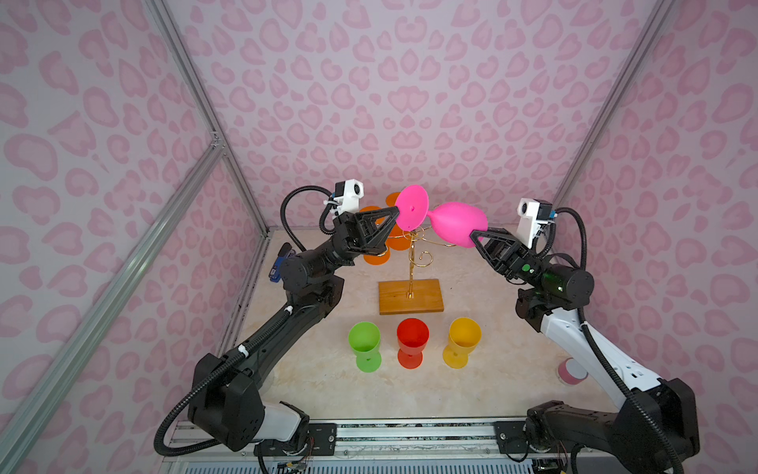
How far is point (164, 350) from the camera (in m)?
0.749
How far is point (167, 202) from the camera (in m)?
0.745
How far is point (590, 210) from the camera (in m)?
1.012
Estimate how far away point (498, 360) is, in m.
0.882
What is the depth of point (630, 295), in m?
0.854
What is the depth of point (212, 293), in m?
0.938
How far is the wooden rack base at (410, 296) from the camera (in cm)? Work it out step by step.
Real size ≈ 21.5 cm
Edge pixels: (379, 298), (441, 295)
Apparent size = √((441 − 379)² + (298 − 295)²) = 62 px
Focal length ≈ 300 px
Depth = focal length × real size ÷ apparent size = 300 × 21.5 ÷ 62 = 104.0 cm
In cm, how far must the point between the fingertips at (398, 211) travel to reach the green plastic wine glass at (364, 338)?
44.6
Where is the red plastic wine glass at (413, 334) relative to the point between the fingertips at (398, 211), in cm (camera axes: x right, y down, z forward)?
4.8, 28.5, 28.5
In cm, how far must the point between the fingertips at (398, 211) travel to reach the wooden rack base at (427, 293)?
55.9
